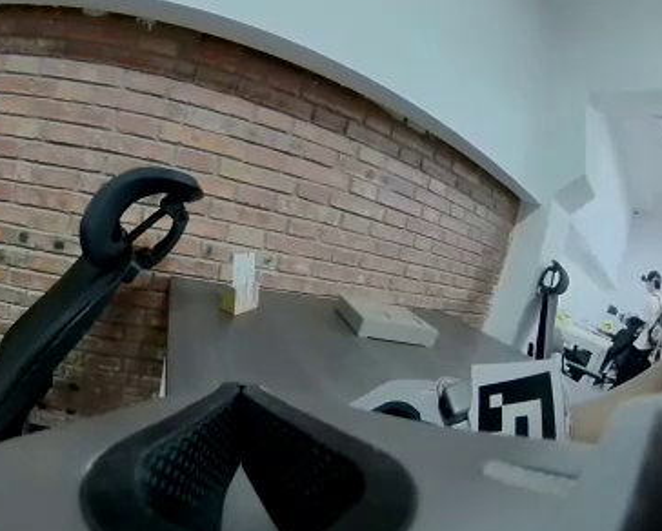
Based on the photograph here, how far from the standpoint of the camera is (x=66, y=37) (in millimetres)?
335

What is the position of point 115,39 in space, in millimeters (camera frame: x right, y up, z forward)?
(-489, 582, 411)

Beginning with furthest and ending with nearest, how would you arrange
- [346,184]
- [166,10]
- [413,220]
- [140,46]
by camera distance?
1. [413,220]
2. [346,184]
3. [140,46]
4. [166,10]

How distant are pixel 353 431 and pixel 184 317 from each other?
49.4 cm

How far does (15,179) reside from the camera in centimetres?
36.2

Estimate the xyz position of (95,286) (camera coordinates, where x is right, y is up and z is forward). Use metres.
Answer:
(-0.225, -0.024, 0.202)

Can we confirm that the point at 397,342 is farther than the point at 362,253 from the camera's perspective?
No

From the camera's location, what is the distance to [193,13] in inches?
16.61

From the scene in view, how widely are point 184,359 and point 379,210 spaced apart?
2.609ft

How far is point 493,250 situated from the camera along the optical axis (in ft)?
4.792

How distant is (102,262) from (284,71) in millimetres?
719

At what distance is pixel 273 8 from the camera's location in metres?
0.497

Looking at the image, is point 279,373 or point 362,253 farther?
point 362,253

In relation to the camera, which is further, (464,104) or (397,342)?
(464,104)

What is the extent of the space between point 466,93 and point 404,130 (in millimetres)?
274

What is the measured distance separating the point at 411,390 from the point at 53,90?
908 millimetres

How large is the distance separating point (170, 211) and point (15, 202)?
521mm

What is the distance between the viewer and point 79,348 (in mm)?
552

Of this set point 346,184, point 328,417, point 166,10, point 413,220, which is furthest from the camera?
point 413,220

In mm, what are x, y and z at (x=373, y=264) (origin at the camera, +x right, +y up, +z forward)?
(154, 3, 1020)

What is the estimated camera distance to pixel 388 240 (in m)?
1.029

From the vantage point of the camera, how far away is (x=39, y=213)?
42.1 centimetres

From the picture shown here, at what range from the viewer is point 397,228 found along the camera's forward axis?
103.7cm
